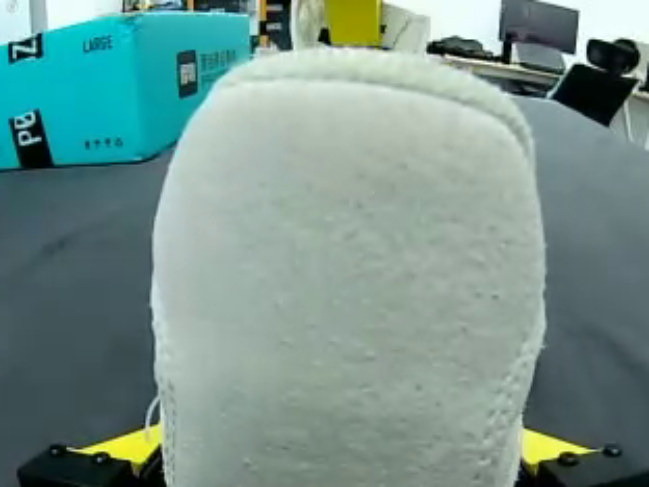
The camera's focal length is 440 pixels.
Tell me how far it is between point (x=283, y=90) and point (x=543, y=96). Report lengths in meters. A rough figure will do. They're about 2.82 meters apart.
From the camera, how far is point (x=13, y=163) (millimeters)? About 436 millimeters from the camera.
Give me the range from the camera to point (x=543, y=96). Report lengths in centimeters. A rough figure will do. Approximately 236 centimeters.
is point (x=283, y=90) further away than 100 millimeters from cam no
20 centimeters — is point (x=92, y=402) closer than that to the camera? yes
